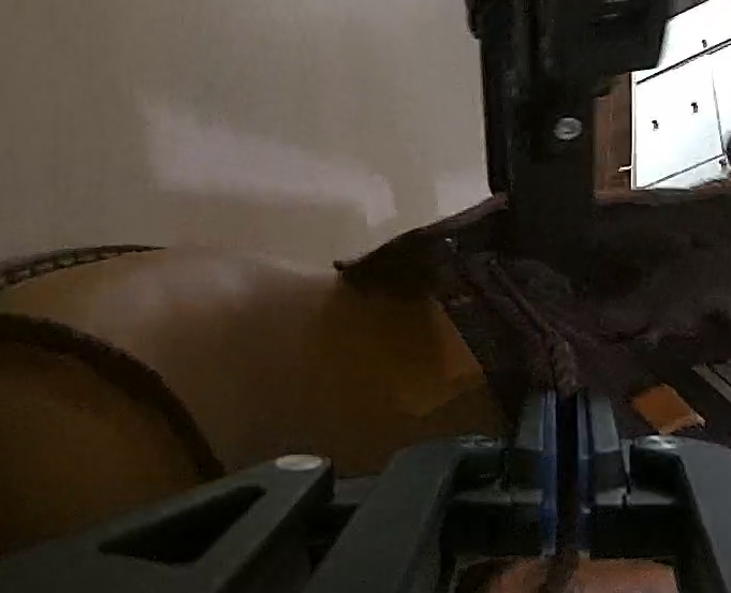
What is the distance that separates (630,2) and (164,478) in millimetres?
117

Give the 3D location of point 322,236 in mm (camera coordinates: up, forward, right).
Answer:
(23, 307, -17)

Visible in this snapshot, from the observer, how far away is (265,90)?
30.4 cm

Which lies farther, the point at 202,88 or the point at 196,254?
the point at 202,88

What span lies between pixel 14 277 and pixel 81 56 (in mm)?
108

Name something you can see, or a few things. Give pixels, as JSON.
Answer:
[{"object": "dark brown lace", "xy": [545, 353]}]

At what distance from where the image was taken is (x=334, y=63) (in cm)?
34.6

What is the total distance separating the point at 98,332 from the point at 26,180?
0.090m

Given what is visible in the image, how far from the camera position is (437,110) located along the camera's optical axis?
40.9 centimetres

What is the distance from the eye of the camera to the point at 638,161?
239.3 centimetres

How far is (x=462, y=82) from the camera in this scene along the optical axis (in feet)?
1.446

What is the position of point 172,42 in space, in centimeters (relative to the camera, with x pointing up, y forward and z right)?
(8.8, 27.0, -7.2)

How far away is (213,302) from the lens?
6.85 inches

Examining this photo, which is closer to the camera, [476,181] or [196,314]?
[196,314]

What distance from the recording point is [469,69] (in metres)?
0.453

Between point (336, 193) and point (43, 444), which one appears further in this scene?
point (336, 193)

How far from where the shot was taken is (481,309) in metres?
0.196

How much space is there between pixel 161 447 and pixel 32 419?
26 mm
